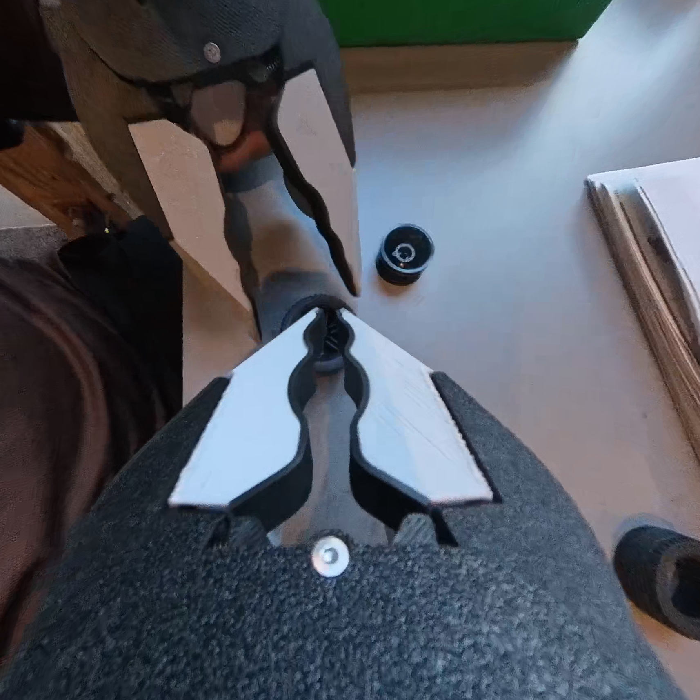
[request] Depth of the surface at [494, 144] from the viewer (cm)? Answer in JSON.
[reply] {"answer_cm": 23.2}
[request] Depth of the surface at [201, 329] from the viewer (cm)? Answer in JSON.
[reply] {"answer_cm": 19.1}
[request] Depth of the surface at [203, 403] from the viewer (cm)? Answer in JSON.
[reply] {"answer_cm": 8.5}
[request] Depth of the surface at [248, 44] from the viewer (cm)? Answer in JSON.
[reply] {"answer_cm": 11.5}
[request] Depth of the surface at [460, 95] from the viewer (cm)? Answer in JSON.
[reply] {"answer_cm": 23.8}
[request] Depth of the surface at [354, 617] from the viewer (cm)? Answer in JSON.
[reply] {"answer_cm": 4.6}
